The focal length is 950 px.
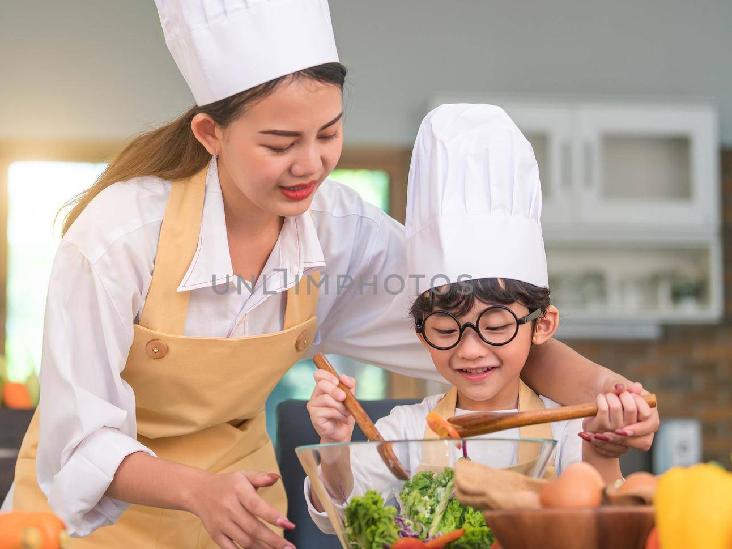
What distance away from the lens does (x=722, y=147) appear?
15.6ft

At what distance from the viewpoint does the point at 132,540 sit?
4.40ft

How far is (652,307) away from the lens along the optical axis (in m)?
4.50

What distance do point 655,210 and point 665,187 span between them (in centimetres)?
19

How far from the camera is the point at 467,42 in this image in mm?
4755

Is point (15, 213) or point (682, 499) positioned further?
point (15, 213)

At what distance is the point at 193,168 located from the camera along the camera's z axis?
1352mm

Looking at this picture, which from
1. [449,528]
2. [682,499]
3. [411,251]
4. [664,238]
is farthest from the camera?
[664,238]

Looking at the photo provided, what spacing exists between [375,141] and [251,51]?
350 centimetres

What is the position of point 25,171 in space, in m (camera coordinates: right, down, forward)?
(-1.65, -0.50, 4.54)

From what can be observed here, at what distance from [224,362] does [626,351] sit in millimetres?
3724

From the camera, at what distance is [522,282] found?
126cm

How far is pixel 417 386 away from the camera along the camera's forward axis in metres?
4.60

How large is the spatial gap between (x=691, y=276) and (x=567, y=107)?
1.00 metres

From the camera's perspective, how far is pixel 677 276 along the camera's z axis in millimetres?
4486

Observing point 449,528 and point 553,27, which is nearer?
point 449,528

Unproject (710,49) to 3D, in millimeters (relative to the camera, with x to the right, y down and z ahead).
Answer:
(1760, -1152, 4906)

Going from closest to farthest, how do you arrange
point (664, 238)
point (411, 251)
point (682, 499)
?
point (682, 499) < point (411, 251) < point (664, 238)

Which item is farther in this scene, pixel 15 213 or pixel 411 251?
pixel 15 213

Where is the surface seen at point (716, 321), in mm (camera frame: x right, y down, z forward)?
(1717, 231, 4699)

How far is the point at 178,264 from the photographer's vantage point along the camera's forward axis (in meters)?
1.26

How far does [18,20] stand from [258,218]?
12.3 ft

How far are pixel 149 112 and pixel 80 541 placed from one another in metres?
3.54
